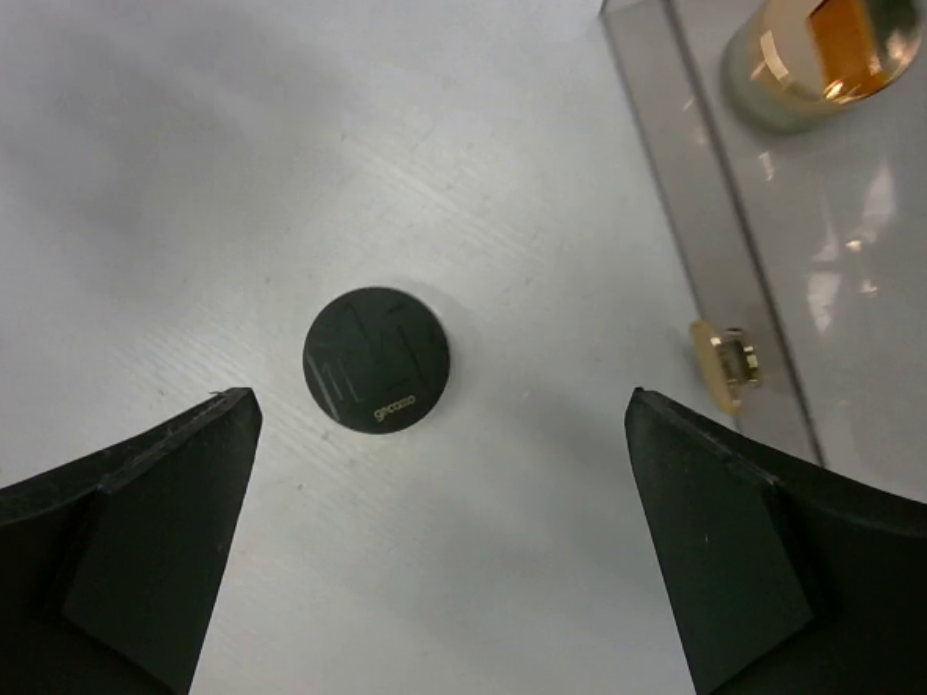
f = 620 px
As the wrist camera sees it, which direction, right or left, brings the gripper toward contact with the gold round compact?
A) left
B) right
B

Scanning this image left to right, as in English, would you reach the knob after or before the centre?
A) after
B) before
A

